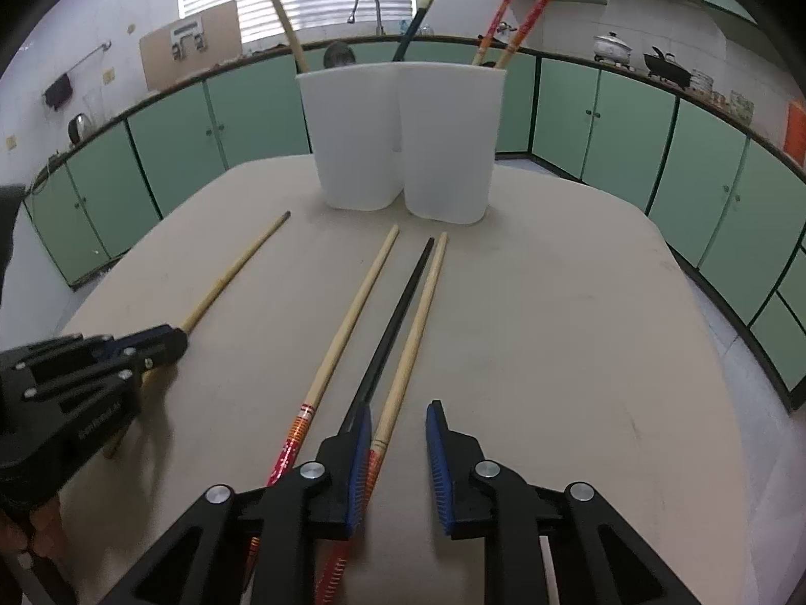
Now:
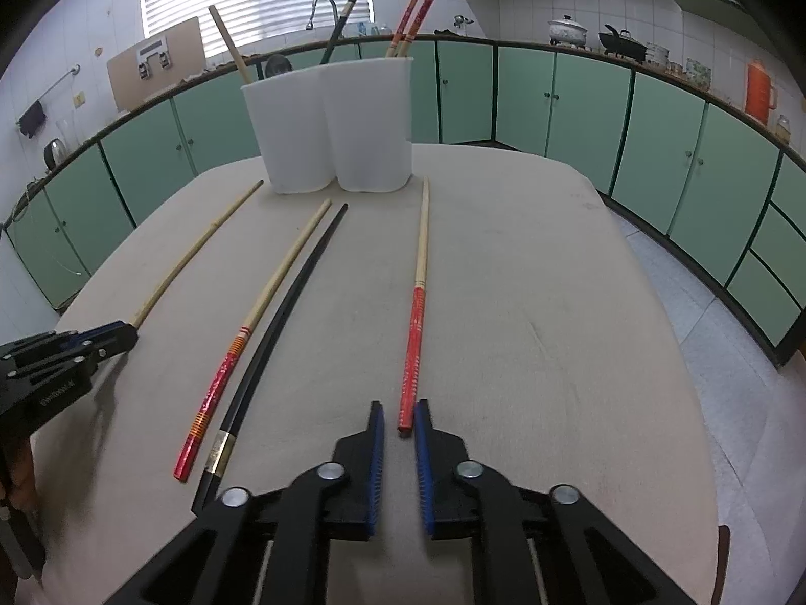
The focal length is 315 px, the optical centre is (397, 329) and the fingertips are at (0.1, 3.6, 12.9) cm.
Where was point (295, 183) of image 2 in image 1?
[354, 198]
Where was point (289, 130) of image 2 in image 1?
[353, 134]
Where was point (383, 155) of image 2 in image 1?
[463, 178]
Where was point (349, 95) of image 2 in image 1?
[433, 104]
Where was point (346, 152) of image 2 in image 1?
[418, 169]
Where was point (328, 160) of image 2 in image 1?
[396, 175]
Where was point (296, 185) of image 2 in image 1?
[355, 201]
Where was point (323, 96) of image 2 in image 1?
[398, 97]
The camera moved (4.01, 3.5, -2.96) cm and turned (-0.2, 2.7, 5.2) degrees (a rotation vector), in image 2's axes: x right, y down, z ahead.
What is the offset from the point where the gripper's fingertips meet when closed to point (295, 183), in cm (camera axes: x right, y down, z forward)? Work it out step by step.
Same point in image 1: (354, 198)
Lens distortion: too large to triangulate
Depth ~ 26.8 cm
Right of the camera ~ -9.8 cm
Down from the camera ~ -14.0 cm
From the fingertips = (right, down, depth) - fingertips = (-9.8, -14.0, 26.8) - (0.1, 3.6, 12.9) = (-9.9, -17.6, 13.9) cm
Between the fingers? no
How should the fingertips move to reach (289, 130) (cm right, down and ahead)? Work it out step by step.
Same point in image 1: (353, 134)
Lens distortion: too large to triangulate
Depth ~ 22.2 cm
Right of the camera ~ -9.5 cm
Down from the camera ~ -17.4 cm
From the fingertips = (right, down, depth) - fingertips = (-9.5, -17.4, 22.2) - (0.1, 3.6, 12.9) = (-9.6, -21.0, 9.3) cm
Between the fingers? no
